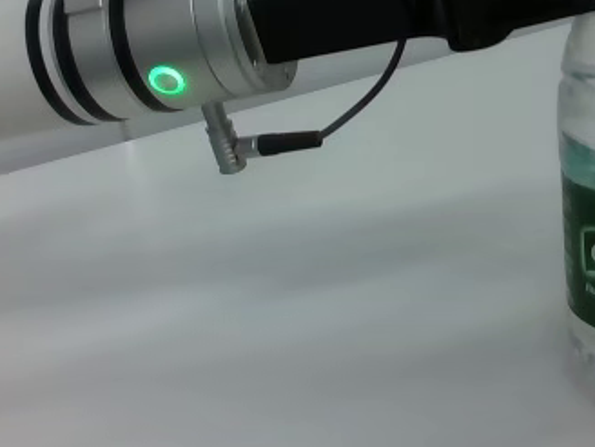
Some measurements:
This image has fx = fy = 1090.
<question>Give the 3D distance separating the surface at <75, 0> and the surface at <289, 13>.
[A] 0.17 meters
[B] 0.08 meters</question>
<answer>B</answer>
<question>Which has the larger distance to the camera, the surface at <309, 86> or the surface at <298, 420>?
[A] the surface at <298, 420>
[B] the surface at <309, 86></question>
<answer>B</answer>
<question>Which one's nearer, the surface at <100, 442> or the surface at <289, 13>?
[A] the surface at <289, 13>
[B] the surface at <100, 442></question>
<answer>A</answer>
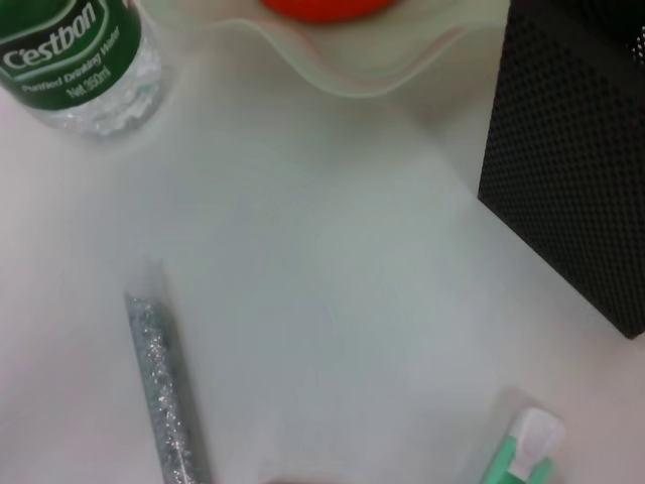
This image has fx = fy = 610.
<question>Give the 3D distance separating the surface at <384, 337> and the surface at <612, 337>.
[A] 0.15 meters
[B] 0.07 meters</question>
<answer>B</answer>
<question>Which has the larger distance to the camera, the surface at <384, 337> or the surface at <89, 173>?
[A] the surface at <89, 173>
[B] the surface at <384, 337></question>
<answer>A</answer>
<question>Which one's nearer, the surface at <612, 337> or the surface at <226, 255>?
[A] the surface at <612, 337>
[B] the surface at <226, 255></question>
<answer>A</answer>
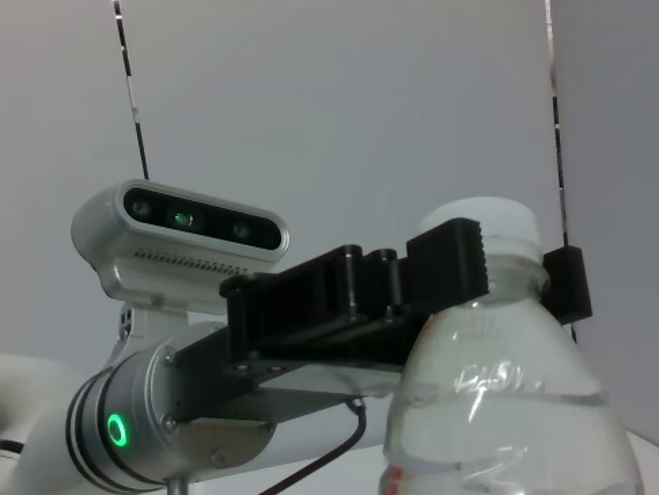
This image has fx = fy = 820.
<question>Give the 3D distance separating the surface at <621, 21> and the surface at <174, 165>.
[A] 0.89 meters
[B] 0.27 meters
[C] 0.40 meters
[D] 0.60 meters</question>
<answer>C</answer>
